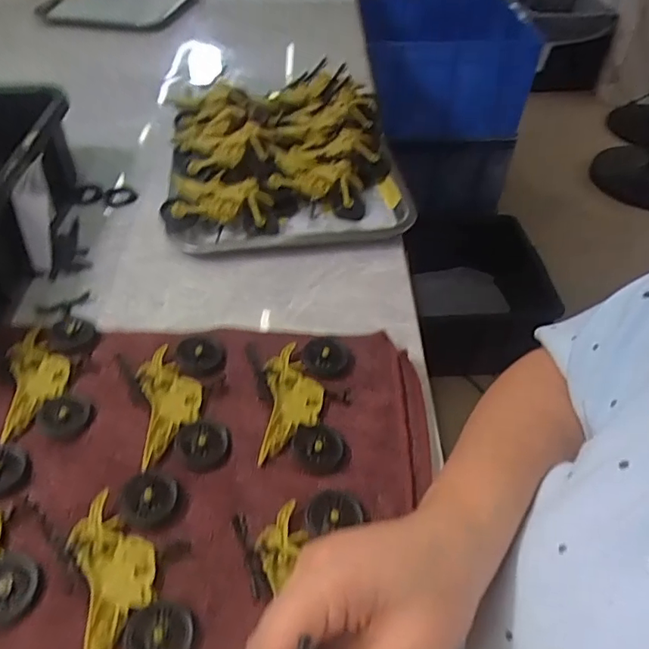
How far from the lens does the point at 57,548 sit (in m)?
0.332

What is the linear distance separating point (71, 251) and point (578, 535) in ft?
1.702

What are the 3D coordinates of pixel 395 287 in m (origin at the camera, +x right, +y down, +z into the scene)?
(0.070, -0.036, 0.528)

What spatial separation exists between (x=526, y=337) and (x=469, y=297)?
0.401 metres

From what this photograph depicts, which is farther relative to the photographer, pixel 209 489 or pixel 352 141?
pixel 352 141

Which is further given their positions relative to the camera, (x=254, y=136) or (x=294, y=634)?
(x=254, y=136)

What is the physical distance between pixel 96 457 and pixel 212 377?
10.0cm

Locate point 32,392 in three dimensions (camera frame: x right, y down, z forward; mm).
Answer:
(-225, 52, 416)

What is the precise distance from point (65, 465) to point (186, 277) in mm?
213

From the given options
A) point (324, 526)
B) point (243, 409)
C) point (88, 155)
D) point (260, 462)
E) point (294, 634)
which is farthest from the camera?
point (88, 155)

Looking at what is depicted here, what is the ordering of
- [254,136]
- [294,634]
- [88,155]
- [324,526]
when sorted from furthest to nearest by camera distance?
[88,155]
[254,136]
[324,526]
[294,634]

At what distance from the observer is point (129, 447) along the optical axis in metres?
0.386

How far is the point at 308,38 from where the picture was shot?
1.147 metres

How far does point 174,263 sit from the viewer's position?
1.759 ft

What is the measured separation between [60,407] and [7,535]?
0.317ft

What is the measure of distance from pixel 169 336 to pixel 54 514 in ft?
0.532

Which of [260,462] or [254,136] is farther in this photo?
[254,136]

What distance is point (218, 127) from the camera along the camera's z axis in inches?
25.70

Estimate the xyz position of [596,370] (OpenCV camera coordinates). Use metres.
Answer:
(0.157, 0.026, 0.311)

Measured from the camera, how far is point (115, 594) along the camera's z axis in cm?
31.2

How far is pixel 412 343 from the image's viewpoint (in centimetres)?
46.8

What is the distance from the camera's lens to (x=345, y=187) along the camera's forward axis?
59.9 centimetres

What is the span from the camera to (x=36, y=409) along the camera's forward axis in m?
0.405
